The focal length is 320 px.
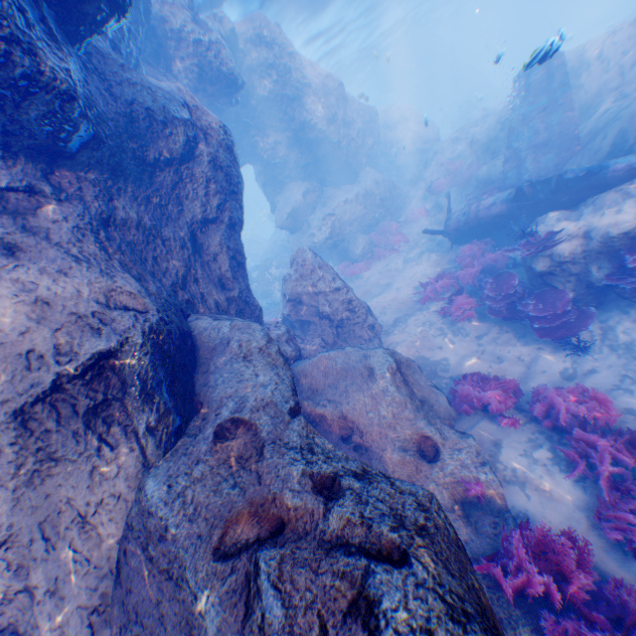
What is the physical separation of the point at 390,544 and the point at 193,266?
247 inches

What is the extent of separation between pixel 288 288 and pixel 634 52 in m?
14.7

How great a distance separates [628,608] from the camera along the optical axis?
356 centimetres

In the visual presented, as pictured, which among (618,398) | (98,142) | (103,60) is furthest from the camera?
(618,398)

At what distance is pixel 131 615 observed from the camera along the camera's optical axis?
10.2 feet

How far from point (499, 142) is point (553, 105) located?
5.01m

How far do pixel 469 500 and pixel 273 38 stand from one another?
778 inches

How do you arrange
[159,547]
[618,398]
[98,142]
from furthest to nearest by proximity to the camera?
1. [618,398]
2. [98,142]
3. [159,547]

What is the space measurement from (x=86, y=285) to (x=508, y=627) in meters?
6.40

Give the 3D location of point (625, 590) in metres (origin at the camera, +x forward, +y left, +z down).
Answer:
(3.73, -3.61, 3.20)

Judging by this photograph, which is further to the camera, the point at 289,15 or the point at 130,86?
the point at 289,15

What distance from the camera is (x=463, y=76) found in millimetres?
44344

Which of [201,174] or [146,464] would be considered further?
[201,174]

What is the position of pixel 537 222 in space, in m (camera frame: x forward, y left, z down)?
(10.01, -6.90, -3.02)

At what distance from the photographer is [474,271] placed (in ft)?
36.3

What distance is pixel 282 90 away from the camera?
16234mm

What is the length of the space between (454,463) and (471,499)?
587mm

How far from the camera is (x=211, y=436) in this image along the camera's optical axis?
13.4 ft

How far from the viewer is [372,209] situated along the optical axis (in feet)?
62.5

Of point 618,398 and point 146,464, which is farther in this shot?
point 618,398

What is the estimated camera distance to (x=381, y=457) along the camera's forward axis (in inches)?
231

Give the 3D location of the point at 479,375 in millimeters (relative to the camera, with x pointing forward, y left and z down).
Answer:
(8195, -4162, 1473)

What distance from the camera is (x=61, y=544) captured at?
3600 mm
